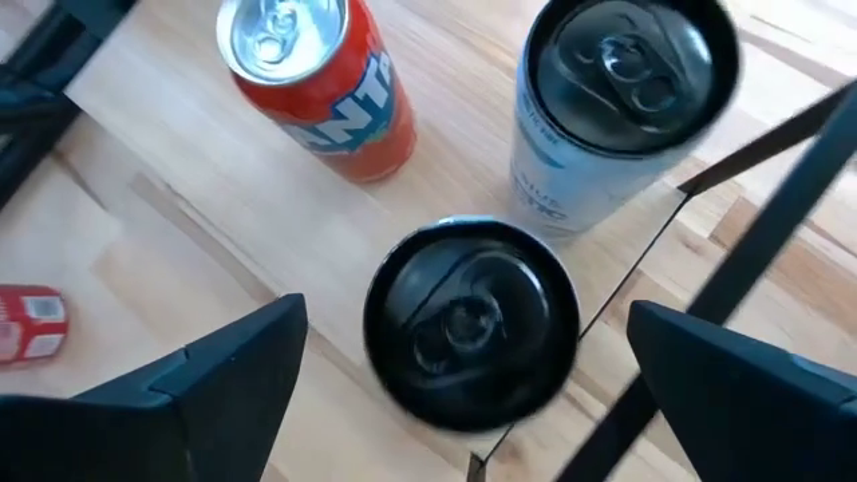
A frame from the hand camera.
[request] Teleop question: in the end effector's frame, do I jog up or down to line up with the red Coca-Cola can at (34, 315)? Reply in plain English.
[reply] Go down.
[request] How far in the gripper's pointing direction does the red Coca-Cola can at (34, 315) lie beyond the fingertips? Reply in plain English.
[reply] 18.8 centimeters forward.
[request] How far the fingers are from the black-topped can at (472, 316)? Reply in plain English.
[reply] About 0.4 centimeters from the black-topped can at (472, 316).
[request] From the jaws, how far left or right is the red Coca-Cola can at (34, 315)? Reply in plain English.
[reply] 31.2 centimeters to the left or so.
